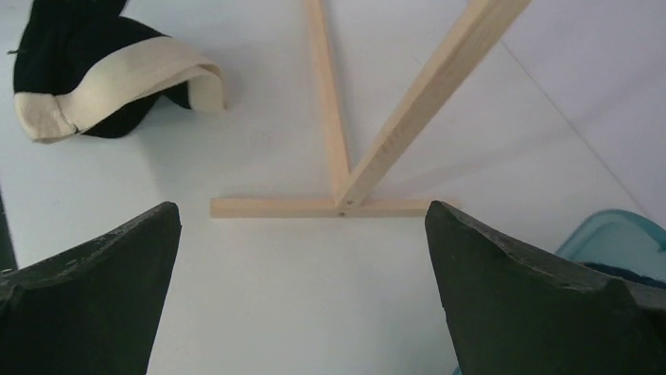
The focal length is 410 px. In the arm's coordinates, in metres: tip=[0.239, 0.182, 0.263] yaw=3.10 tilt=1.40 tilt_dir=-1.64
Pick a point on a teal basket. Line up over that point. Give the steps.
Teal basket: at (618, 239)
Where the gripper would land: (252, 318)
Gap right in the image ≈ 0.372 m
Gap up in the image ≈ 0.080 m
Image right, in the arm's axes = (cos(yaw), sin(yaw)) = (cos(3.10), sin(3.10)) = (-0.999, 0.042)
Image up, in the arm's axes = (-sin(yaw), cos(yaw)) = (-0.042, -0.999)
Move = gap right * image right + gap up * image up = 0.372 * (-0.999, 0.042) + 0.080 * (-0.042, -0.999) = (-0.375, -0.064) m
Goal = tip + move = (0.239, 0.182) + (-0.375, -0.064) = (-0.136, 0.118) m
Length of the move = sqrt((-0.375)^2 + (-0.064)^2) = 0.380 m
Lined up to begin with (within 0.02 m)? 0.380 >= 0.02, so no
